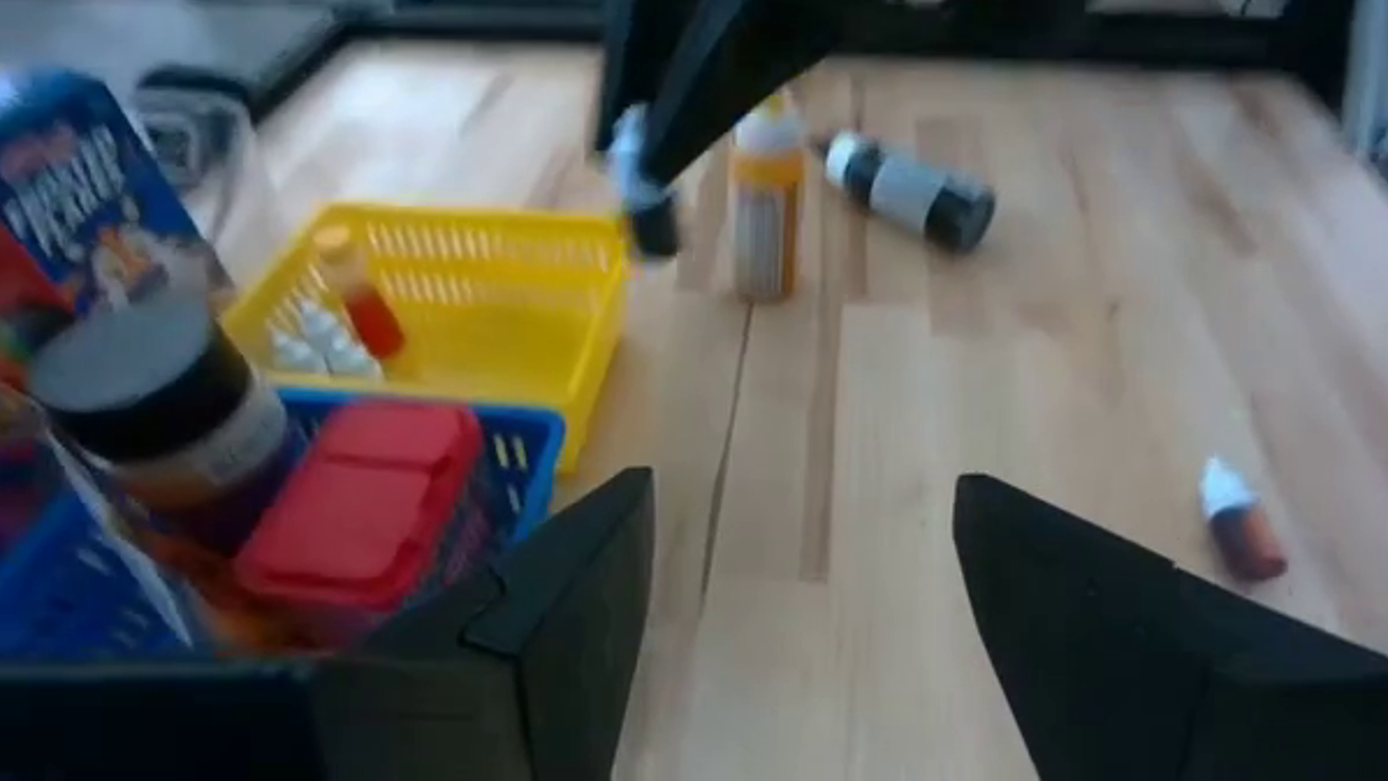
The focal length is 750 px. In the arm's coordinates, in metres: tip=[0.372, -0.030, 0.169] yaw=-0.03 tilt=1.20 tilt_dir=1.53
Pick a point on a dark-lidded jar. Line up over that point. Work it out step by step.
Dark-lidded jar: pixel (154, 395)
Where the gripper would land: below the image
Error right in the image ≈ -0.161 m
Error up in the image ≈ 0.069 m
Image right, in the arm's axes = (cos(yaw), sin(yaw)) = (cos(-0.03), sin(-0.03)) = (1.000, -0.030)
Image up, in the arm's axes = (-sin(yaw), cos(yaw)) = (0.030, 1.000)
Move = error right · image right + error up · image up = -0.161 · (1.000, -0.030) + 0.069 · (0.030, 1.000) = (-0.159, 0.074) m
New position = tip + move = (0.372, -0.030) + (-0.159, 0.074) = (0.213, 0.044) m
Length of the move = √((-0.159)² + 0.074²) = 0.175 m
Lined up already (within 0.02 m)? 0.175 ≥ 0.02, so no
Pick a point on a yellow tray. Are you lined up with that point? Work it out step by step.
Yellow tray: pixel (497, 279)
Where the gripper would land: below the image
Error right in the image ≈ -0.125 m
Error up in the image ≈ 0.228 m
Image right, in the arm's axes = (cos(yaw), sin(yaw)) = (cos(-0.03), sin(-0.03)) = (1.000, -0.030)
Image up, in the arm's axes = (-sin(yaw), cos(yaw)) = (0.030, 1.000)
Move = error right · image right + error up · image up = -0.125 · (1.000, -0.030) + 0.228 · (0.030, 1.000) = (-0.118, 0.232) m
New position = tip + move = (0.372, -0.030) + (-0.118, 0.232) = (0.254, 0.202) m
Length of the move = √((-0.118)² + 0.232²) = 0.260 m
Lined up (within 0.02 m)? 0.260 ≥ 0.02, so no
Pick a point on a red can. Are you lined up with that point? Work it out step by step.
Red can: pixel (374, 527)
Where the gripper would land: below the image
Error right in the image ≈ -0.105 m
Error up in the image ≈ 0.049 m
Image right, in the arm's axes = (cos(yaw), sin(yaw)) = (cos(-0.03), sin(-0.03)) = (1.000, -0.030)
Image up, in the arm's axes = (-sin(yaw), cos(yaw)) = (0.030, 1.000)
Move = error right · image right + error up · image up = -0.105 · (1.000, -0.030) + 0.049 · (0.030, 1.000) = (-0.104, 0.052) m
New position = tip + move = (0.372, -0.030) + (-0.104, 0.052) = (0.268, 0.022) m
Length of the move = √((-0.104)² + 0.052²) = 0.116 m
Lined up (within 0.02 m)? 0.116 ≥ 0.02, so no
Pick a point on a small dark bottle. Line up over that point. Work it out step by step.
Small dark bottle: pixel (941, 205)
Where the gripper would land: below the image
Error right in the image ≈ 0.096 m
Error up in the image ≈ 0.280 m
Image right, in the arm's axes = (cos(yaw), sin(yaw)) = (cos(-0.03), sin(-0.03)) = (1.000, -0.030)
Image up, in the arm's axes = (-sin(yaw), cos(yaw)) = (0.030, 1.000)
Move = error right · image right + error up · image up = 0.096 · (1.000, -0.030) + 0.280 · (0.030, 1.000) = (0.104, 0.277) m
New position = tip + move = (0.372, -0.030) + (0.104, 0.277) = (0.476, 0.247) m
Length of the move = √(0.104² + 0.277²) = 0.296 m
Lined up already (within 0.02 m)? 0.296 ≥ 0.02, so no
